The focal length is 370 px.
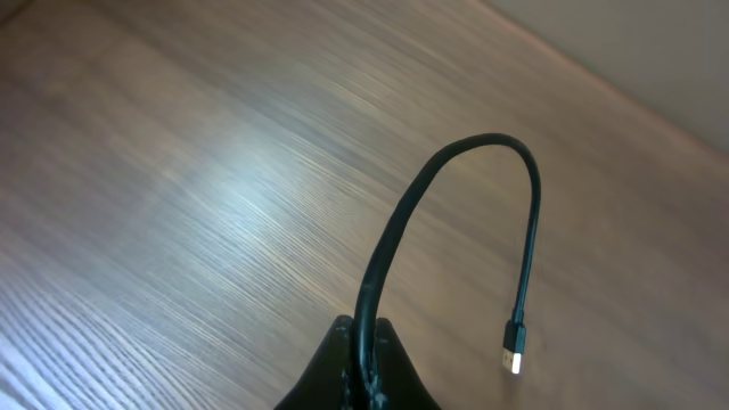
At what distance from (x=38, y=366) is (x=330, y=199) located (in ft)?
0.962

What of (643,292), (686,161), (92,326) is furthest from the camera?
(686,161)

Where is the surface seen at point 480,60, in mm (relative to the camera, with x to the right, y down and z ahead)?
(129, -164, 415)

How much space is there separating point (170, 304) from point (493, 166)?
343 mm

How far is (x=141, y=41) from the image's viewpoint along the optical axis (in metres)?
0.394

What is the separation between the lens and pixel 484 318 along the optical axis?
1.152ft

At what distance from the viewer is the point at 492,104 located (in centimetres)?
40.4

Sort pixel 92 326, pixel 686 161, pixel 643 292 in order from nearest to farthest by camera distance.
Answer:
pixel 92 326, pixel 643 292, pixel 686 161

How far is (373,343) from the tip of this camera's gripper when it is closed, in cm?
1.0

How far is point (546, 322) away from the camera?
354 mm

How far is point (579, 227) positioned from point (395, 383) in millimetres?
382

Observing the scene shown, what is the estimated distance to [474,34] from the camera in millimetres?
422

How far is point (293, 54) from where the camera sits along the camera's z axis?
40.2 centimetres

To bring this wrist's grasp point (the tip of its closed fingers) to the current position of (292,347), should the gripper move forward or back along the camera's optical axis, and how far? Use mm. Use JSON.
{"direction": "forward", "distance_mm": 239}

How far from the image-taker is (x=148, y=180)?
1.181ft

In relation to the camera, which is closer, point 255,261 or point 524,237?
point 255,261

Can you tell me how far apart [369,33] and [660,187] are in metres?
0.359

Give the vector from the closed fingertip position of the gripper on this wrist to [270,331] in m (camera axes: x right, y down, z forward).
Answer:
(-0.086, 0.081, 0.241)

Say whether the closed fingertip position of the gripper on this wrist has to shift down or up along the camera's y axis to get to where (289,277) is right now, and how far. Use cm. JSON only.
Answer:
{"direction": "down", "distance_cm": 3.3}

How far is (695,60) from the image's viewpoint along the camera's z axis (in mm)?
347

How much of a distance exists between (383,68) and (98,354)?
15.31 inches

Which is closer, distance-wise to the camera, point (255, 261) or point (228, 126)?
point (255, 261)

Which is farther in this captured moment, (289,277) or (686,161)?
(686,161)

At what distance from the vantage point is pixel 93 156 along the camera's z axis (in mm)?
362

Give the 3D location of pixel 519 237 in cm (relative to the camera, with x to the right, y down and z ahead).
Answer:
(15.6, 3.2, 37.2)

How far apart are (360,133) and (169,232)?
0.692 feet

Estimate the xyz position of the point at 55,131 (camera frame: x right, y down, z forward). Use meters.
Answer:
(-0.310, -0.075, 0.365)
